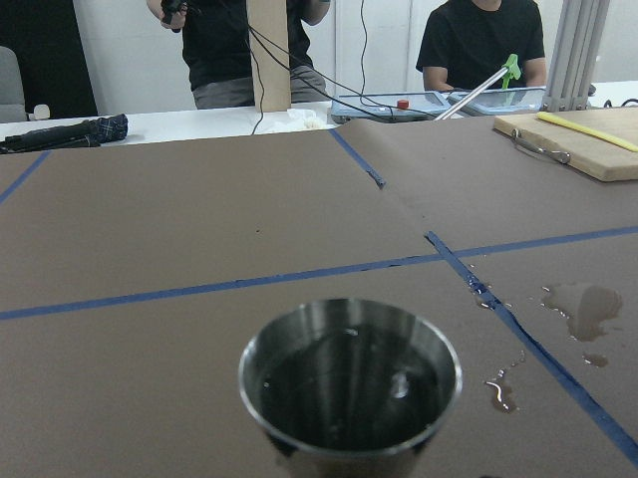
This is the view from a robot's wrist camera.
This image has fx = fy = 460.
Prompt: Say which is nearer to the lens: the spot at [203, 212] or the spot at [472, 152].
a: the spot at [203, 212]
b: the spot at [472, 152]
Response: a

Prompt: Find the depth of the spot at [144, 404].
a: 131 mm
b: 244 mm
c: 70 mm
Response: b

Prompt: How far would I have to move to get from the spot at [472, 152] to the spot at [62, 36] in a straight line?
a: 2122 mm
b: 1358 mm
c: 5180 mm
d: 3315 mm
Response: a

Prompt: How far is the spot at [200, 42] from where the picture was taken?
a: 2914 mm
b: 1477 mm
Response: b

